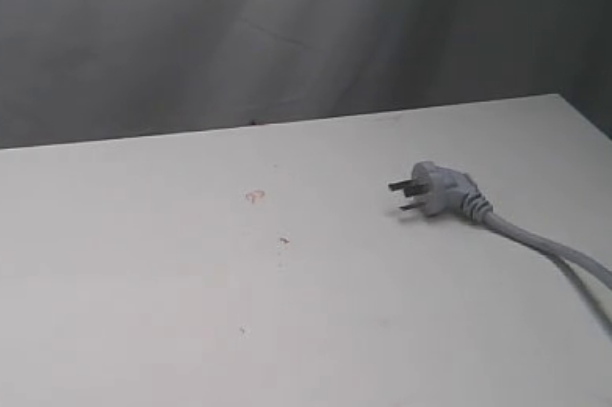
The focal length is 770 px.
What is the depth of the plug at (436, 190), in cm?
49.4
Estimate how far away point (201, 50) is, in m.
0.913
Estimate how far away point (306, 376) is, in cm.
39.6
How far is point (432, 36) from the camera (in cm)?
91.6
